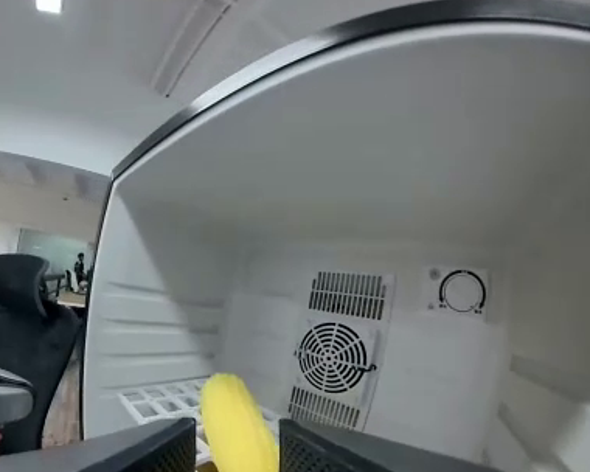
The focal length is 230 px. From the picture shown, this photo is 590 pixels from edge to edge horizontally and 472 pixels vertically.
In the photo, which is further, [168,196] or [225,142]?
[168,196]

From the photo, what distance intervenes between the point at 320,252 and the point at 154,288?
0.702 ft

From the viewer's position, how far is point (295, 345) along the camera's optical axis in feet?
0.921

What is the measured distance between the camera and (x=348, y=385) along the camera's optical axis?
232mm

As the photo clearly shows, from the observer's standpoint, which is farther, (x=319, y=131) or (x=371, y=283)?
(x=371, y=283)

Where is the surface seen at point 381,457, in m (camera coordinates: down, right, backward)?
(0.067, 0.033, -0.055)

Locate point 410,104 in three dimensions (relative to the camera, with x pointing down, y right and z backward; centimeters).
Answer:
(-6.2, 5.5, -10.8)

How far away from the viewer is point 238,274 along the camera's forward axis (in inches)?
14.15

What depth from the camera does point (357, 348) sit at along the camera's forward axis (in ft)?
0.802

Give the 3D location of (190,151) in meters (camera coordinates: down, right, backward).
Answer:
(-0.067, -0.075, -0.166)

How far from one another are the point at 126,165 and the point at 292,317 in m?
0.268

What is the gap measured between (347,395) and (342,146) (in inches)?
9.63

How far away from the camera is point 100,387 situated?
163 millimetres

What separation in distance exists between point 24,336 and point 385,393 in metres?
0.820

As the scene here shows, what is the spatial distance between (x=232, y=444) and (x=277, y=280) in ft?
0.747

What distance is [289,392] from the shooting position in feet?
0.852

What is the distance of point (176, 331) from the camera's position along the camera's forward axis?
0.261 meters

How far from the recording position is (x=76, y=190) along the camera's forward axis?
3.223 metres

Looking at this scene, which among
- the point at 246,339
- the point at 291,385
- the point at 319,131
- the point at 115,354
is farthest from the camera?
the point at 246,339

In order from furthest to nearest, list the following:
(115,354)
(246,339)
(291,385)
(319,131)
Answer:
(246,339) > (291,385) > (115,354) > (319,131)

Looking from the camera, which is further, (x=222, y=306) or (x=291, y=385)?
(x=222, y=306)

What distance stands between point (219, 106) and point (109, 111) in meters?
3.369

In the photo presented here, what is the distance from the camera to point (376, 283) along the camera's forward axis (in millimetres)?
266
